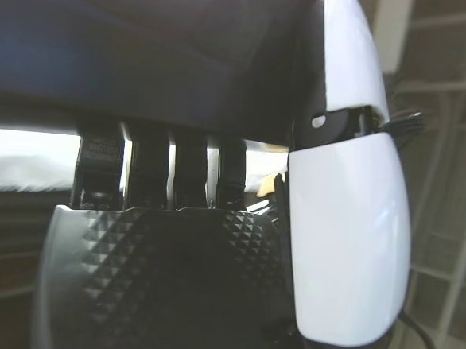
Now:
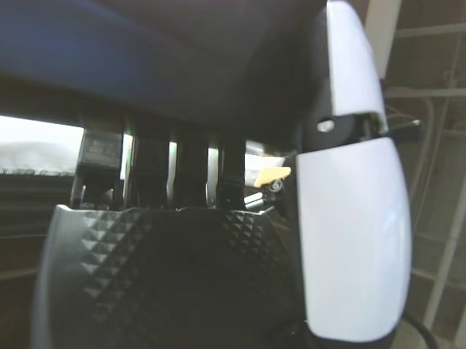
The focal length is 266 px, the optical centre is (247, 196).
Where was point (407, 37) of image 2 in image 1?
[421, 28]
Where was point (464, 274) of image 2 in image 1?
out of view
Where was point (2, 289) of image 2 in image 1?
[2, 306]
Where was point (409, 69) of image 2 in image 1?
[422, 62]
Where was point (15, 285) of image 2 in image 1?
[15, 302]
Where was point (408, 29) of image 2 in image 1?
[422, 19]
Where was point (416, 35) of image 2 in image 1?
[429, 26]
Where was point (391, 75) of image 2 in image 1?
[404, 69]
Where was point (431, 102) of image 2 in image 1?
[445, 96]
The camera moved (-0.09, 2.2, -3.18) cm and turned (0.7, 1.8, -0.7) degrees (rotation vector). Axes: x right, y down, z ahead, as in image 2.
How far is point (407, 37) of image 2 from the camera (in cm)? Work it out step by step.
Same point in image 1: (421, 28)
Lens distortion: too large to triangulate
Depth by eye ≈ 190.3 cm
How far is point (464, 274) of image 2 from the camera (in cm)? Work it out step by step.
Same point in image 1: out of view, so can't triangulate
Depth by eye ≈ 172.5 cm
